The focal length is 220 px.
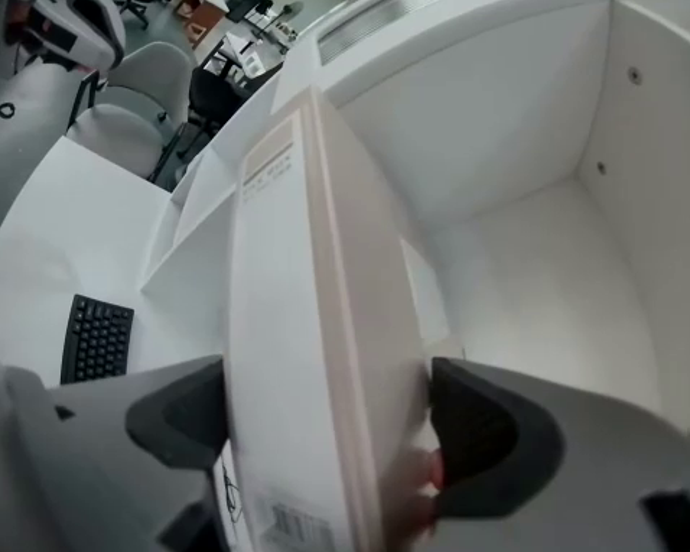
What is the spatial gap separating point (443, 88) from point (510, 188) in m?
0.18

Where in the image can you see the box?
(305,309)

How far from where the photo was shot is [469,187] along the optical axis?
220 mm

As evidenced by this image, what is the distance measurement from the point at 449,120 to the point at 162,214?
2.167 feet

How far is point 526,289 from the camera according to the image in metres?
0.23

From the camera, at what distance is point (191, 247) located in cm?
26.8

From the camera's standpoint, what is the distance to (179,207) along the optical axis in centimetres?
50.2

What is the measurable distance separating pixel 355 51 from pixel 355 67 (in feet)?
0.12

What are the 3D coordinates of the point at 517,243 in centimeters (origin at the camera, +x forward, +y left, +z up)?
(24.5, -22.8, 3.7)

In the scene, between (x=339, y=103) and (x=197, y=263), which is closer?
(x=339, y=103)

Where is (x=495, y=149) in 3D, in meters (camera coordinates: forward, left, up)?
(0.169, -0.151, 0.119)

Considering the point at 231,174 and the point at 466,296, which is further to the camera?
the point at 231,174

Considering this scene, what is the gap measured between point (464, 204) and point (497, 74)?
6.50 inches

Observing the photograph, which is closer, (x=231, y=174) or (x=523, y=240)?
(x=523, y=240)

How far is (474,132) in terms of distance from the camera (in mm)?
150

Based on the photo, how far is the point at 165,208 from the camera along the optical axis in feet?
1.54

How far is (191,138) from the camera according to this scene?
1.22 m

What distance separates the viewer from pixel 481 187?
0.726 feet
